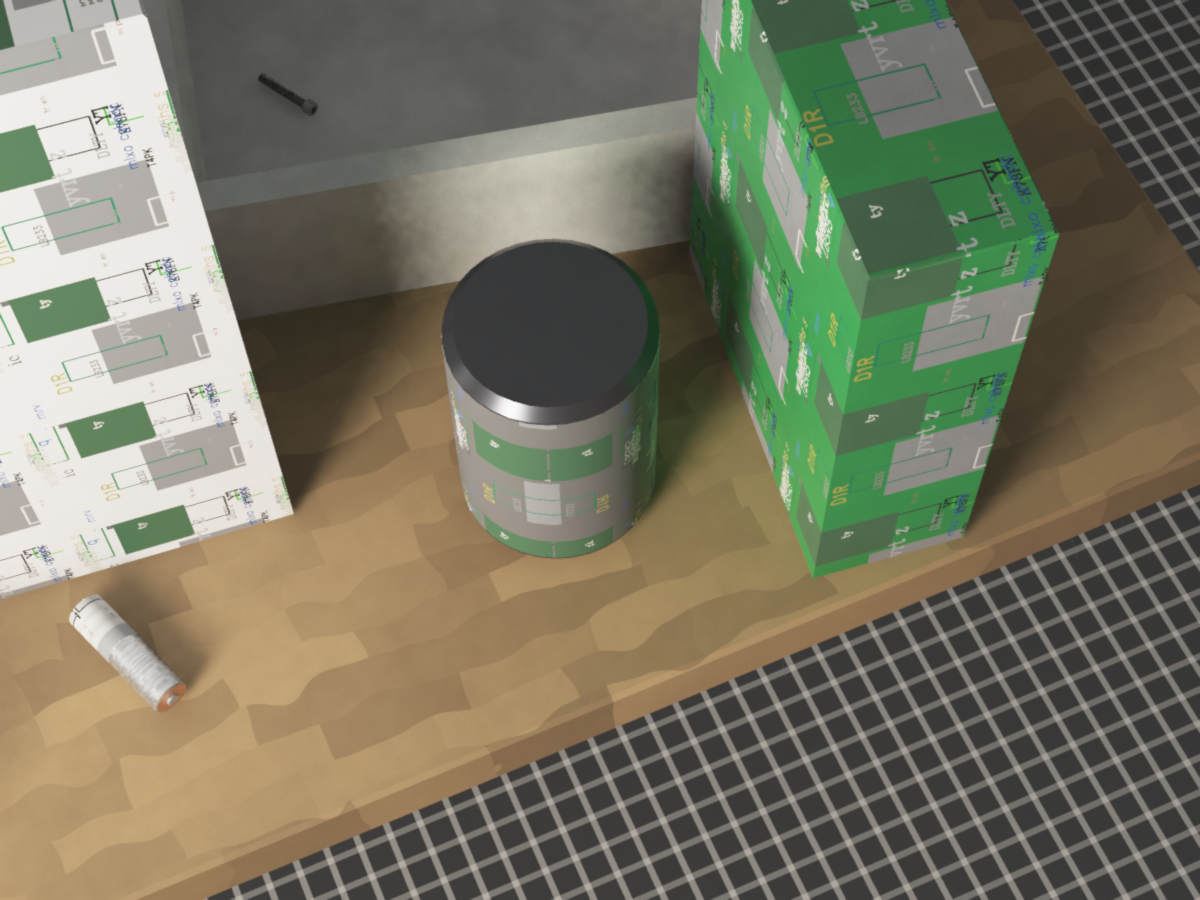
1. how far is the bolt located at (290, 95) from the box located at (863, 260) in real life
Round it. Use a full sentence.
Between the box located at (863, 260) and the bolt located at (290, 95), the distance is 14 in.
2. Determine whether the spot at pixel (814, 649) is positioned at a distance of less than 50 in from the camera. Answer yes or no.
no
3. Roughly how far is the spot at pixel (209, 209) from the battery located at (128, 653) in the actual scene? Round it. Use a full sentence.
The distance separating the spot at pixel (209, 209) and the battery located at (128, 653) is roughly 6 in.
